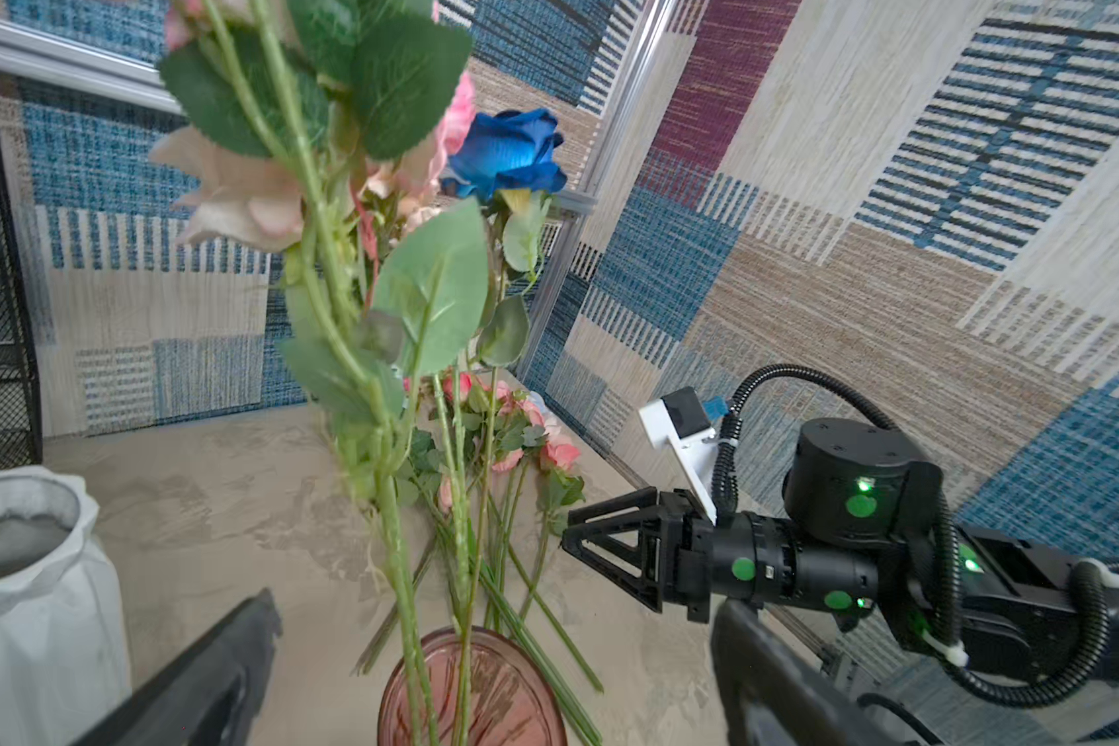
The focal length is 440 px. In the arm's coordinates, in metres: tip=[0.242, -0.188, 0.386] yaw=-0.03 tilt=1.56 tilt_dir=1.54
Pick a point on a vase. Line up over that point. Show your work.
Vase: pixel (516, 745)
Where the gripper would land: below the picture
Gap right in the picture ≈ 0.075 m
Gap up in the picture ≈ 0.070 m
Picture right, in the arm's axes = (cos(yaw), sin(yaw)) = (cos(-0.03), sin(-0.03)) = (1.000, -0.030)
Picture up, in the arm's axes = (-sin(yaw), cos(yaw)) = (0.030, 1.000)
Move = gap right × picture right + gap up × picture up = 0.075 × (1.000, -0.030) + 0.070 × (0.030, 1.000) = (0.077, 0.068) m
New position = tip + move = (0.242, -0.188) + (0.077, 0.068) = (0.319, -0.120) m
Length of the move = √(0.077² + 0.068²) = 0.103 m
Lined up to begin with (within 0.02 m)? 0.103 ≥ 0.02, so no
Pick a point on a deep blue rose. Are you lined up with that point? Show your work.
Deep blue rose: pixel (502, 158)
Where the gripper would land: below the picture
Gap right in the picture ≈ -0.017 m
Gap up in the picture ≈ 0.185 m
Picture right, in the arm's axes = (cos(yaw), sin(yaw)) = (cos(-0.03), sin(-0.03)) = (1.000, -0.030)
Picture up, in the arm's axes = (-sin(yaw), cos(yaw)) = (0.030, 1.000)
Move = gap right × picture right + gap up × picture up = -0.017 × (1.000, -0.030) + 0.185 × (0.030, 1.000) = (-0.011, 0.186) m
New position = tip + move = (0.242, -0.188) + (-0.011, 0.186) = (0.231, -0.002) m
Length of the move = √((-0.011)² + 0.186²) = 0.186 m
Lined up (within 0.02 m)? 0.186 ≥ 0.02, so no
